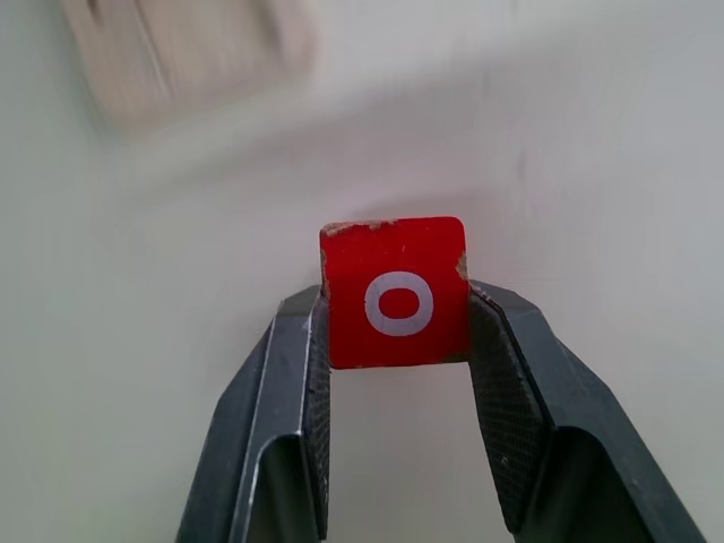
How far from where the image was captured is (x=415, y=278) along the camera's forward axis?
0.310 feet

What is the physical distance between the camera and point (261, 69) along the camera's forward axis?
12.3cm

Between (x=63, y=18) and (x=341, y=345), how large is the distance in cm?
11.9

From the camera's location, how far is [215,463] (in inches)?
2.27

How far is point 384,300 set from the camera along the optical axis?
9.5 centimetres

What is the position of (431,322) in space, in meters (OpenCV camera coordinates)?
(0.016, 0.011, 0.094)

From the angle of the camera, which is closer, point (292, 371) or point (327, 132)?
point (292, 371)

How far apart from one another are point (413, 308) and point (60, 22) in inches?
4.92

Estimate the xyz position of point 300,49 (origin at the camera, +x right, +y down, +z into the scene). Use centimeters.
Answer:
(-1.6, -6.3, 12.5)

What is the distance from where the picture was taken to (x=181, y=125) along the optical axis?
120mm

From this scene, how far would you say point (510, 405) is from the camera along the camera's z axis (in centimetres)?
6.8

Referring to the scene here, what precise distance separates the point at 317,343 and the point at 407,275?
0.091ft

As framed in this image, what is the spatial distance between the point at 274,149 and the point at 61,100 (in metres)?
0.060

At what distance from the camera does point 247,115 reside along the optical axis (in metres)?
0.121

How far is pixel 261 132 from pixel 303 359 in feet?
0.246

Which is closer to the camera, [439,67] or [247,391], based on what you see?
[247,391]

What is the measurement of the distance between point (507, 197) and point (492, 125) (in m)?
0.022

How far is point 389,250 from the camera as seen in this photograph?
95 mm

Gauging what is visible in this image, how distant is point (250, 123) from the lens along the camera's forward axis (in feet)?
0.397

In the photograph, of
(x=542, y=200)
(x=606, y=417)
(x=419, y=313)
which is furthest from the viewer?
(x=542, y=200)

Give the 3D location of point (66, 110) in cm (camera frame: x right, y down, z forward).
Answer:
(-7.8, -4.4, 11.9)

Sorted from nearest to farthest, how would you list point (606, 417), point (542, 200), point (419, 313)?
point (606, 417), point (419, 313), point (542, 200)
